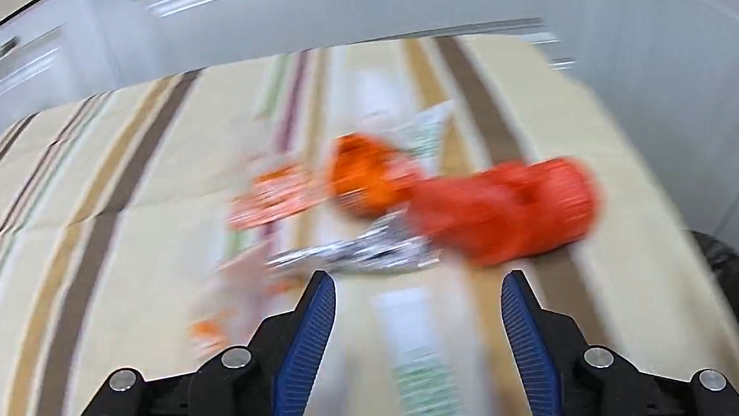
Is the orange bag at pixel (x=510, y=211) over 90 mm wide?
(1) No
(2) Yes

1

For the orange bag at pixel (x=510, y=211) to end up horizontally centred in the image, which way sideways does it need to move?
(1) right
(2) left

2

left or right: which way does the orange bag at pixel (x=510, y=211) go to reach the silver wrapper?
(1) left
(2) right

1

